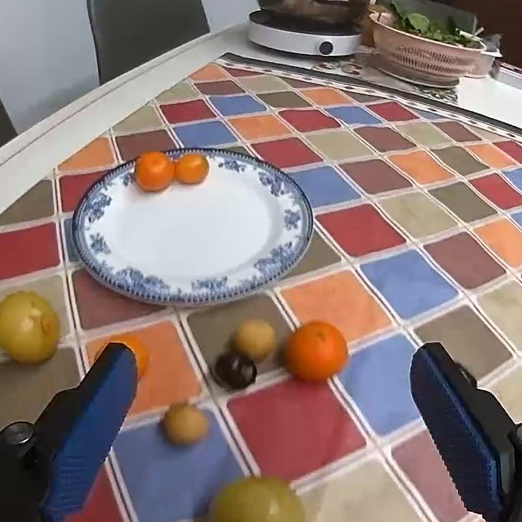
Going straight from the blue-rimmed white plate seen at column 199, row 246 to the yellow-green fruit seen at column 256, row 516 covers 23.2 centimetres.
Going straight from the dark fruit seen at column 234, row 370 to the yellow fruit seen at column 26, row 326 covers 13.6 centimetres.
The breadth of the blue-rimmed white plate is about 21.6 centimetres.
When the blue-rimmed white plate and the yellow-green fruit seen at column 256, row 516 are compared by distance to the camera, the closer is the yellow-green fruit.
